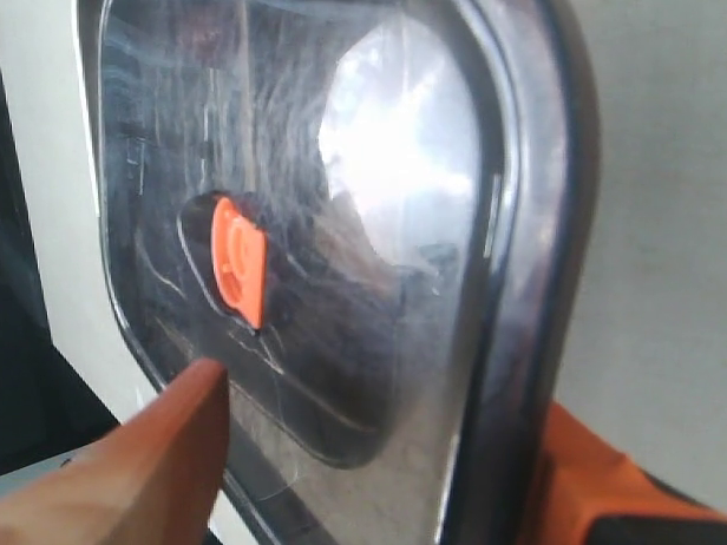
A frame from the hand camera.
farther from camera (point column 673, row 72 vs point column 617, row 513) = point column 673, row 72
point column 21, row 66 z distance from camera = 0.710 m
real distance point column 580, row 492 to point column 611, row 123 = 0.101 m
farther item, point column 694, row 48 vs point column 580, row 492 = point column 694, row 48
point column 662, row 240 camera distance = 0.142 m
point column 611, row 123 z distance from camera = 0.145 m
